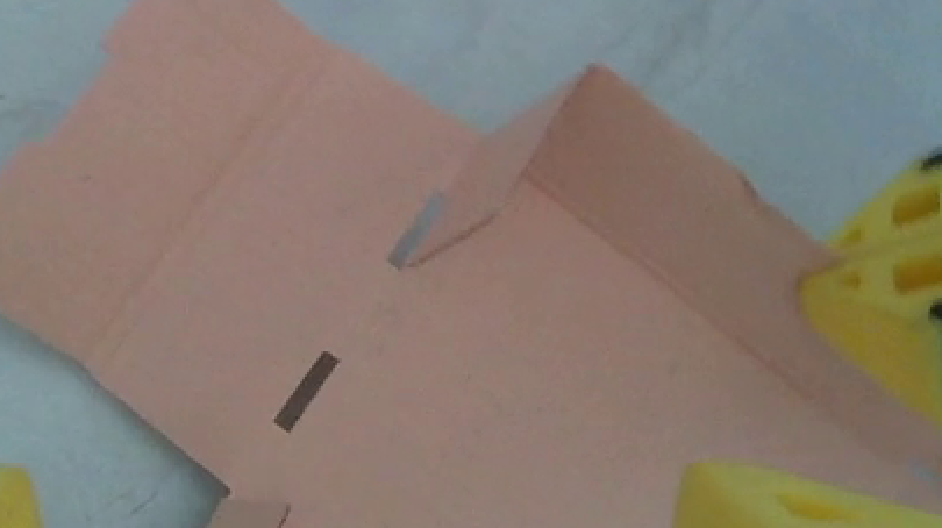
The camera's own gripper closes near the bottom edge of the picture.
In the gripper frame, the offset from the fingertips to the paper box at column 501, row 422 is 3.8 centimeters to the right, 8.5 centimeters down and 10.9 centimeters forward.
